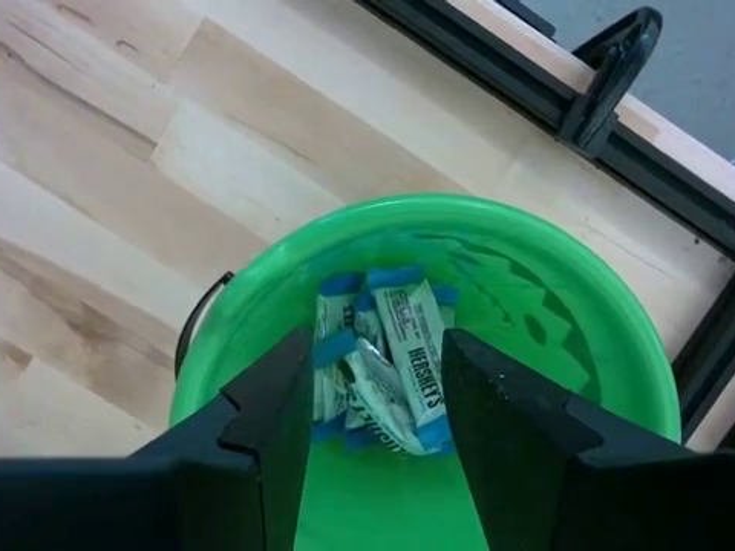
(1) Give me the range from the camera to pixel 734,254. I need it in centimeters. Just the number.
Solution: 29.5
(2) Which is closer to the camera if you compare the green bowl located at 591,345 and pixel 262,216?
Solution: green bowl located at 591,345
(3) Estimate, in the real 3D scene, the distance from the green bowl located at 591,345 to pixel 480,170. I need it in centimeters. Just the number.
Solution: 13.3
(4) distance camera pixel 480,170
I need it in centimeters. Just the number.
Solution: 28.8
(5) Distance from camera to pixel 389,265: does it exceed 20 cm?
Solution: yes
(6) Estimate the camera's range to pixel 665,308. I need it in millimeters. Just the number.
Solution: 302
